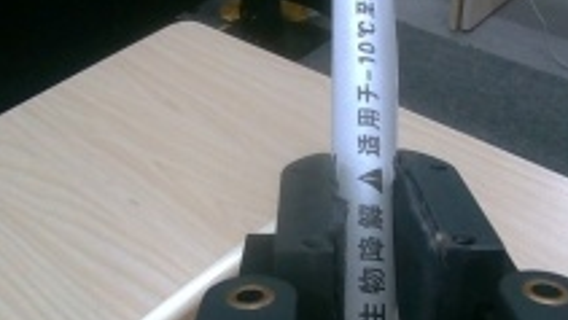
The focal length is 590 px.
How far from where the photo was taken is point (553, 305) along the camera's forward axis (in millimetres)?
66

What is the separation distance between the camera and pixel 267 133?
47.2cm

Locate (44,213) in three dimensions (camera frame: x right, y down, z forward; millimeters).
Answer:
(-171, 39, 426)

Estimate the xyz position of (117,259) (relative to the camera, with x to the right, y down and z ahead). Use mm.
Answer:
(-109, 65, 390)

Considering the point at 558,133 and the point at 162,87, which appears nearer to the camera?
the point at 162,87

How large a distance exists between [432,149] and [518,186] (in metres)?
0.07

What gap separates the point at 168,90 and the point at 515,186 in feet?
1.00

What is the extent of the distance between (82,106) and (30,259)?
0.17m

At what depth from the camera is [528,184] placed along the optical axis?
40.3 cm

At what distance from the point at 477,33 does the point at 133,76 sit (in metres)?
1.42

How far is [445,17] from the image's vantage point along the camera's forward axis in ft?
5.96

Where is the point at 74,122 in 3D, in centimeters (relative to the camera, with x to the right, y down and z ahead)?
(-17.8, -3.2, 50.5)

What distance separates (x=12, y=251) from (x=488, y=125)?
1.25 metres

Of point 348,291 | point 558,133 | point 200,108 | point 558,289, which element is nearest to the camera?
point 558,289

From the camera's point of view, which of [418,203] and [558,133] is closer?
[418,203]

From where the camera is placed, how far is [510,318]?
0.215 feet

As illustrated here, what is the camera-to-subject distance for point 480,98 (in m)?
1.51

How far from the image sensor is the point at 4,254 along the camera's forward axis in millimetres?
401

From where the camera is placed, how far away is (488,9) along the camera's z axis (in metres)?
1.79

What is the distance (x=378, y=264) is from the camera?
92 mm

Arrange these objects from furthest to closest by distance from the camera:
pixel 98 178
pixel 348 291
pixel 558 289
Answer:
pixel 98 178 > pixel 348 291 > pixel 558 289

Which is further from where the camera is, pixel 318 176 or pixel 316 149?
pixel 316 149
